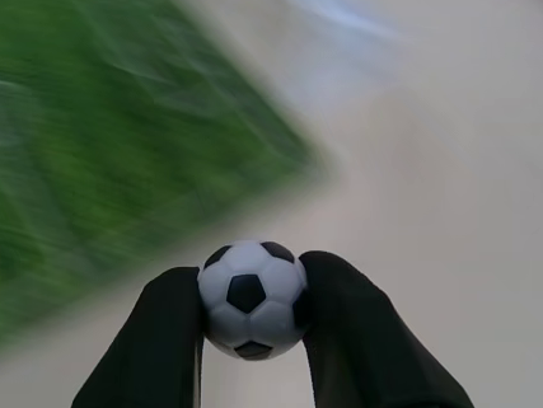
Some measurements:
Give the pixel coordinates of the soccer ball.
(252, 295)

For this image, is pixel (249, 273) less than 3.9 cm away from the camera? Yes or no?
No

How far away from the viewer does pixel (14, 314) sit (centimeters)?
14.7 cm from the camera.

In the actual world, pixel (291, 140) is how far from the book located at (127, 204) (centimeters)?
The camera can't see the book from here.

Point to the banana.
I can't tell, because I don't see any banana.

